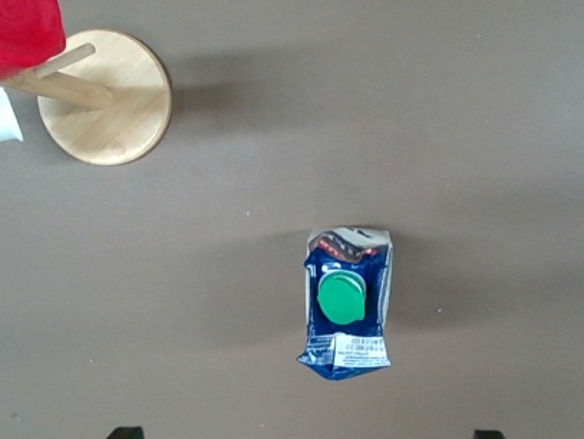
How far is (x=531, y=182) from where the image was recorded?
526 mm

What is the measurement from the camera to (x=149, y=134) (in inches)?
21.75

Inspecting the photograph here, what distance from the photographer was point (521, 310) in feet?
1.77

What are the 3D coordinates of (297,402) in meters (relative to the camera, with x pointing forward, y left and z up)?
(0.574, -0.006, -0.192)

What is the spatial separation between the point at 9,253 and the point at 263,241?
0.856 feet

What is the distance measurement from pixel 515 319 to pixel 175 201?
1.187ft

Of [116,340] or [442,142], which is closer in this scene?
[442,142]

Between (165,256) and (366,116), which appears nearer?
(366,116)

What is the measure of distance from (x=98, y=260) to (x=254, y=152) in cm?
19.4

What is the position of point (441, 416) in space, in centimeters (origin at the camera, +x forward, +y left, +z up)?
(55.9, -15.6, -20.7)

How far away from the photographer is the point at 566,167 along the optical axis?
52.1cm

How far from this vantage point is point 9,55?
273 millimetres

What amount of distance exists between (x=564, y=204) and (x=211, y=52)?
1.221 feet

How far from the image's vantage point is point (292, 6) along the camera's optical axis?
53.5 centimetres

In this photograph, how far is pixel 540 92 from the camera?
20.37 inches

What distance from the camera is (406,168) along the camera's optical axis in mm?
538

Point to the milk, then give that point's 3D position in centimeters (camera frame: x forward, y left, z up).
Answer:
(347, 300), at (34.9, -3.6, -5.2)
